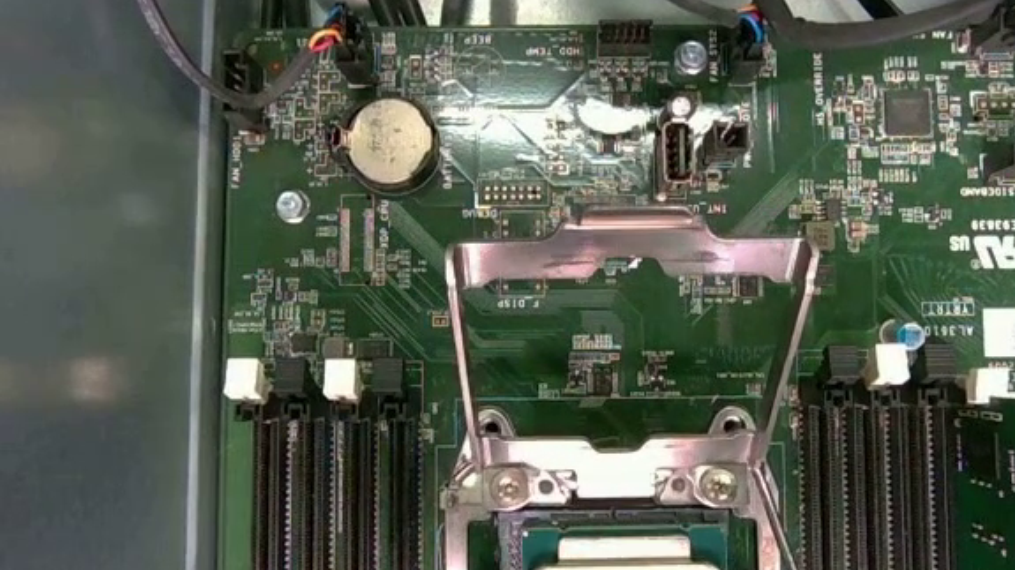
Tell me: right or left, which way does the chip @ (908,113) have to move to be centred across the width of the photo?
left

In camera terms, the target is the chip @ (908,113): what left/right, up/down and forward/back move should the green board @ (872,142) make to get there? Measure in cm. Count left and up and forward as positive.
[-0.9, +0.7, +0.0]

